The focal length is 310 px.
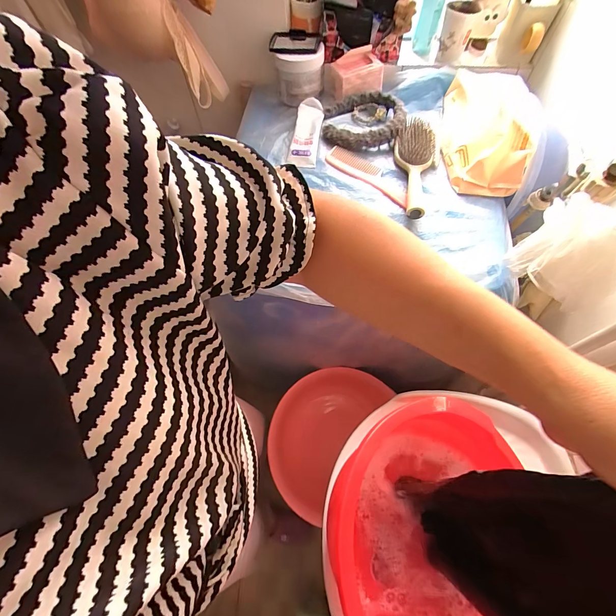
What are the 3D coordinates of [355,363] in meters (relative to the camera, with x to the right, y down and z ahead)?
(0.126, 0.146, 0.823)

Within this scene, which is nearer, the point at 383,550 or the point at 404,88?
the point at 383,550

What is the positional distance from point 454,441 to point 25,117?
65.3 centimetres

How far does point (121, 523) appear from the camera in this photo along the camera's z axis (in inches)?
6.68

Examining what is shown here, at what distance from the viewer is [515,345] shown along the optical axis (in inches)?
6.67

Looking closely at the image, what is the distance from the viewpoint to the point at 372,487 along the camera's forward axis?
531mm

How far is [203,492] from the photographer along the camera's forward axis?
219 millimetres

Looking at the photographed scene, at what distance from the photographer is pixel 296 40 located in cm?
63.0

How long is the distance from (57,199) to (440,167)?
1.981 ft

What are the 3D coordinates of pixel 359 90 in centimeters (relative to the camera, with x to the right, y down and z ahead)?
(10.7, -45.5, 64.9)

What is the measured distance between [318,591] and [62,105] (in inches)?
53.00

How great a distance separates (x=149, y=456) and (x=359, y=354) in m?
0.615

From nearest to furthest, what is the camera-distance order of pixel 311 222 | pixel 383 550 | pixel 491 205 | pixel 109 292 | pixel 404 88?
pixel 109 292, pixel 311 222, pixel 383 550, pixel 491 205, pixel 404 88

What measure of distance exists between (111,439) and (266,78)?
2.583 feet

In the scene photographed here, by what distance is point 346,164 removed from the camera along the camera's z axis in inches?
22.61

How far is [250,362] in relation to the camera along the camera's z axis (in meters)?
0.893

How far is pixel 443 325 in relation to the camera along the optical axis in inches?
7.94

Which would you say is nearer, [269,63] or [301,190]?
[301,190]

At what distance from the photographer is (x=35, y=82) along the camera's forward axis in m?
0.126

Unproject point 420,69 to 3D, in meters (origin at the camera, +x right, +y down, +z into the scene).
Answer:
(0.234, -0.495, 0.644)

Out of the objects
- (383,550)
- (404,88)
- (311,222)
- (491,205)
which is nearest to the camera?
(311,222)

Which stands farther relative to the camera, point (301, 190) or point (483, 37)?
point (483, 37)

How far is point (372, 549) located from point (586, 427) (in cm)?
48.2
